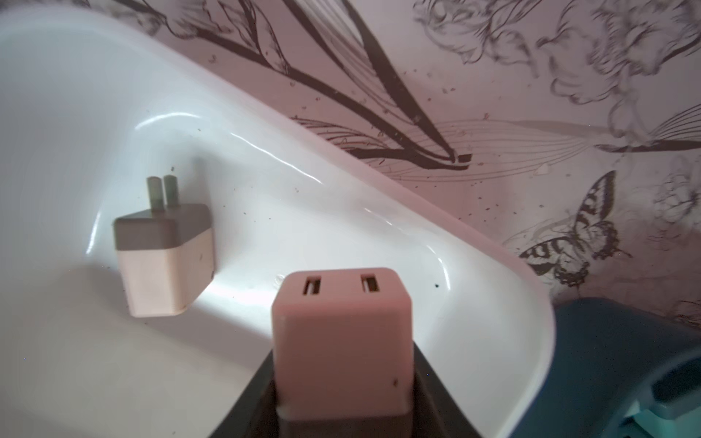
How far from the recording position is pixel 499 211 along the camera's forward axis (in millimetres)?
168

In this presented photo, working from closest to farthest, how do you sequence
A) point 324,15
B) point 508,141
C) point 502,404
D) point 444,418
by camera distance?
point 444,418 < point 502,404 < point 324,15 < point 508,141

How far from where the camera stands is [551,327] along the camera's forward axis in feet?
0.36

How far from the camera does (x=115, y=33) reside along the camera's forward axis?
0.07m

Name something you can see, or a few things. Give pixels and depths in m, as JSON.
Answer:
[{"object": "pale pink plug", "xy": [341, 341], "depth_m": 0.067}]

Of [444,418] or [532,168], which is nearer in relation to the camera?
[444,418]

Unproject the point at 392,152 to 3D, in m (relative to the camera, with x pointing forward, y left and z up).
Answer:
(0.155, -0.029, 0.036)

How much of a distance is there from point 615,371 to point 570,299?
63 millimetres

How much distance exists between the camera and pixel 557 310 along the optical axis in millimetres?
178

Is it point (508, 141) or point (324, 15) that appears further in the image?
point (508, 141)

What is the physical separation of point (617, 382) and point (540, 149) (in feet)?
0.41

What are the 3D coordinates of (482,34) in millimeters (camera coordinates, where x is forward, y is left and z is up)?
(147, -82, 100)

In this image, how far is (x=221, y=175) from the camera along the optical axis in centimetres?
14.8

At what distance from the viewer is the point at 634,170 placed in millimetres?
171

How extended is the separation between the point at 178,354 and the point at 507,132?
259 millimetres

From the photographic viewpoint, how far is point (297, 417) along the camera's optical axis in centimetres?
6.9

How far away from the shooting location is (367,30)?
0.14 meters

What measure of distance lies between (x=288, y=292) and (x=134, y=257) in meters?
0.09
